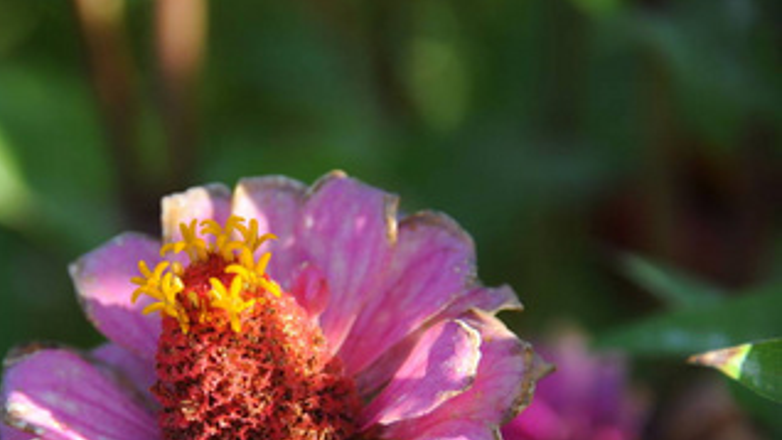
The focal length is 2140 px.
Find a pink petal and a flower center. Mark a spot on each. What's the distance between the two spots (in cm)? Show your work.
Pink petal: pixel (347, 247), depth ≈ 23.0 cm
Flower center: pixel (242, 365), depth ≈ 22.5 cm
Difference in the image plane ≈ 1.7 cm
Depth difference = 23.0 - 22.5 = 0.5 cm
Distance = √(difference in the image plane² + depth difference²) = √(1.7² + 0.5²) = 1.8 cm
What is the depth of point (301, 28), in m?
0.413
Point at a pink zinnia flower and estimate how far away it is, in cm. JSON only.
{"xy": [256, 409], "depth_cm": 22.4}
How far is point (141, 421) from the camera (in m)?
0.235
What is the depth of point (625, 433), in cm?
28.6
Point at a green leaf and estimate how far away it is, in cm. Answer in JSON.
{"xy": [6, 133], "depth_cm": 34.1}
